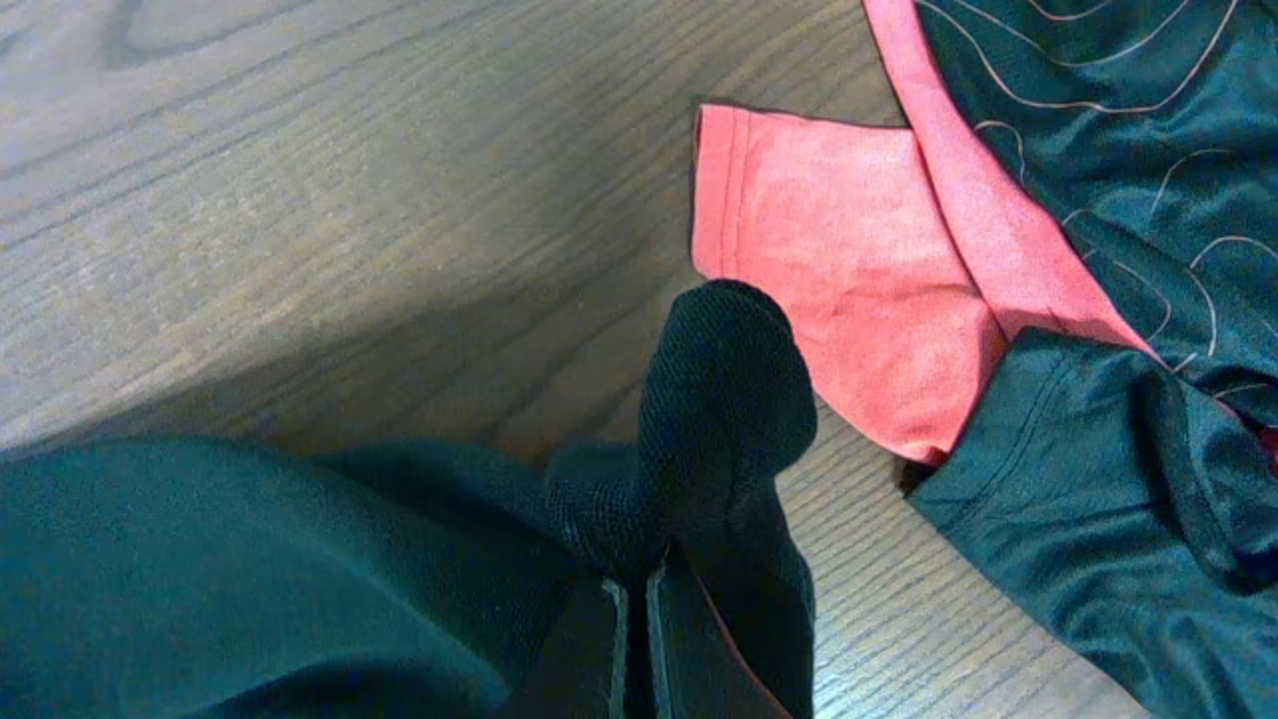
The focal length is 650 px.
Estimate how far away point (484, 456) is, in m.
0.237
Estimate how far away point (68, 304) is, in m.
0.262
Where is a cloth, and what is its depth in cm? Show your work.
Position in the image: (1099, 496)
Edges: (1060, 636), (1232, 418)
Size in pixels = √((1232 - 1060)² + (636 - 418)²) = 278 px
True size ≈ 8.8 cm
Depth = focal length × true size / size in pixels = 650 × 8.8 / 278 = 20.6 cm
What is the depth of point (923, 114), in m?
0.243
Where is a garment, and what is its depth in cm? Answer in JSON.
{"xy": [396, 580], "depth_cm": 20.6}
